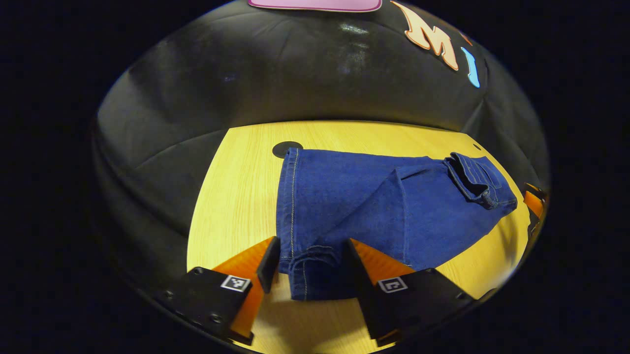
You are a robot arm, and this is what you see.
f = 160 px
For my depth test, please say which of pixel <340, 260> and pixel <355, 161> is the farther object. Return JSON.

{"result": "pixel <355, 161>"}

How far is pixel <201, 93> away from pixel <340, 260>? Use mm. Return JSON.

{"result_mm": 398}

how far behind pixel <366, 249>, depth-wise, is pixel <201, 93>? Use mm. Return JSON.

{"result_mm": 107}

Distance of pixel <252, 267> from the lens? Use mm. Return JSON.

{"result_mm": 78}

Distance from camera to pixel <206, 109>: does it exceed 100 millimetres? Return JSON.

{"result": true}

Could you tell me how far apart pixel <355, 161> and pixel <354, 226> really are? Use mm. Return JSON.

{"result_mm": 125}

